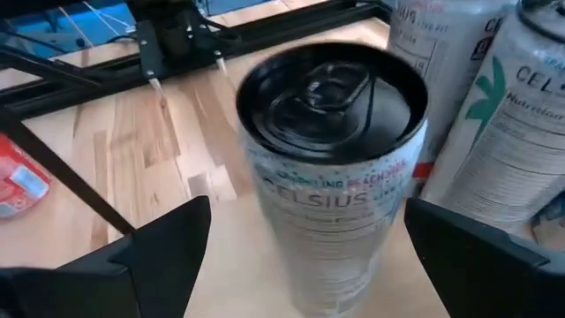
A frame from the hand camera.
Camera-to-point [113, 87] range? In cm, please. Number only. 44.0
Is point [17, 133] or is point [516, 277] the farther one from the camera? point [17, 133]
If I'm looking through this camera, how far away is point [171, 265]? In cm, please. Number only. 7.6
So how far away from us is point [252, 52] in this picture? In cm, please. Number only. 49.6
